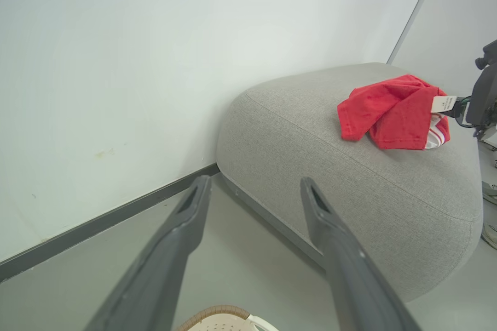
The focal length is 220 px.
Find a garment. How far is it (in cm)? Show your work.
Pixel: (386, 106)
Endpoints: (389, 79), (395, 148)
Size in pixels = √((395 - 389)² + (148 - 79)²) = 69 px
Actual size ≈ 11.7 cm
Distance from the camera = focal length · actual size / size in pixels = 220 · 11.7 / 69 = 37.3 cm
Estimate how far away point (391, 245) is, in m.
0.38
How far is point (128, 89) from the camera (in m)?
0.39
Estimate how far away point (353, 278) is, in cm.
7.7
